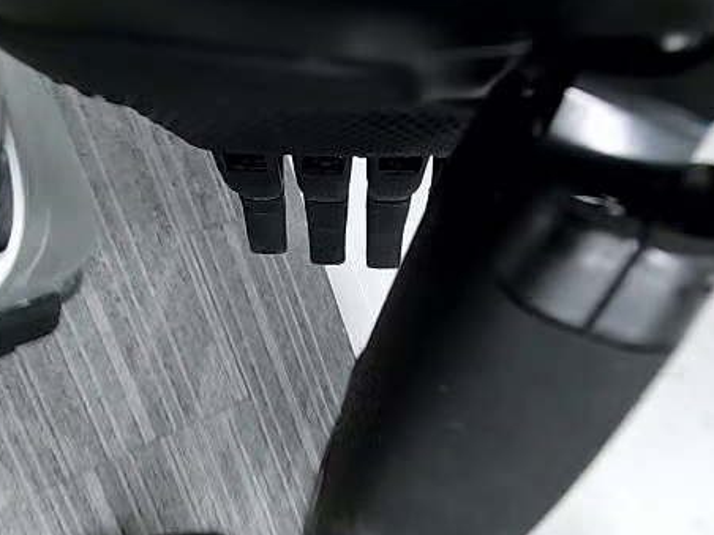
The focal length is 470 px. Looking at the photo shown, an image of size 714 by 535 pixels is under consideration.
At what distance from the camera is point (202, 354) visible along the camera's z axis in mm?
574

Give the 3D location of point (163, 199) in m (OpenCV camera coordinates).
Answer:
(-0.234, -0.082, 0.575)

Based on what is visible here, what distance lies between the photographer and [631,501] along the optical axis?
311 mm

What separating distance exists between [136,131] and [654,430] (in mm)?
589

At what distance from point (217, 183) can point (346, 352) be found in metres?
0.282

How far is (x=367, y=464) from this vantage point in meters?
0.064

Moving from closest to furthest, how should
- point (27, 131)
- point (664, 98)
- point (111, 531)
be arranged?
point (664, 98)
point (27, 131)
point (111, 531)

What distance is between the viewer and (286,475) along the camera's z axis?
597 mm

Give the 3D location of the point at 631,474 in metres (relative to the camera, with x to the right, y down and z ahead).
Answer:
(0.180, 0.136, 0.304)

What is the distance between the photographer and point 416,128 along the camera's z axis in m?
0.081

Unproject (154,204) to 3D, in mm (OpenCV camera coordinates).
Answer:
(-244, -76, 570)

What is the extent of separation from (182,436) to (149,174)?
12.50 inches

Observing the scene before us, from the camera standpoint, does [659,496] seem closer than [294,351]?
Yes

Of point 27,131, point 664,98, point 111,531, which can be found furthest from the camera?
point 111,531

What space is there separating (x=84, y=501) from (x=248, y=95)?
600 millimetres

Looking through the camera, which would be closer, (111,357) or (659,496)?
(659,496)

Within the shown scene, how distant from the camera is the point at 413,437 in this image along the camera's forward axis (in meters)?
0.059

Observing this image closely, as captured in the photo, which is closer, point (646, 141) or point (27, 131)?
point (646, 141)

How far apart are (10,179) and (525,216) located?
0.520ft

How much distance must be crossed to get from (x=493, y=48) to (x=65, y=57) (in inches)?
1.92

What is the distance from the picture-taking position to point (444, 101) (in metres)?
0.060

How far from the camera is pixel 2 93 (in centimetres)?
13.1

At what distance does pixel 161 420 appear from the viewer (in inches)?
21.51
